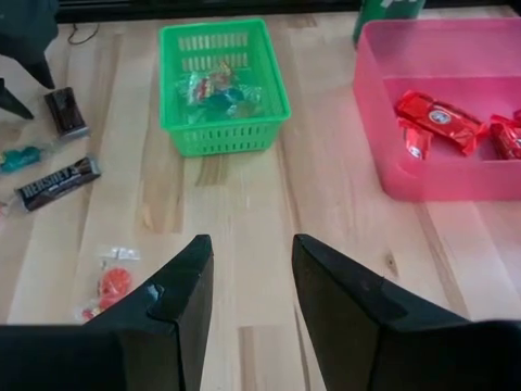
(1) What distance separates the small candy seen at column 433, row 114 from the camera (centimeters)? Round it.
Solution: ~35 centimetres.
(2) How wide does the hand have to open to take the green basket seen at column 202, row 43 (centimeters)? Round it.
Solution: ~11 centimetres.
